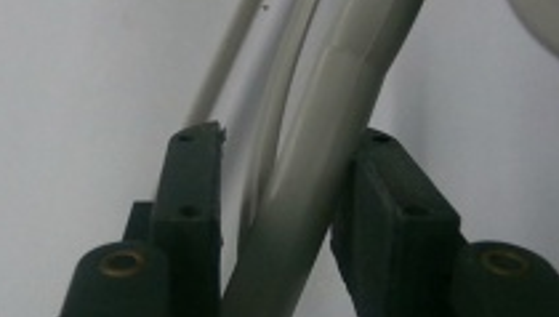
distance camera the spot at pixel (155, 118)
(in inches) Roughly 8.2 inches.
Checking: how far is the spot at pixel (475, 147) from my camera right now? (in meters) Its depth is about 0.164 meters.
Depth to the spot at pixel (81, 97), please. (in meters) Roughly 0.226 meters.
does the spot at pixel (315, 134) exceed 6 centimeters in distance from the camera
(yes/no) yes
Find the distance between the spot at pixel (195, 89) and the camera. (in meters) 0.206 meters or so.
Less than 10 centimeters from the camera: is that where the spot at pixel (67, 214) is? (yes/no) no
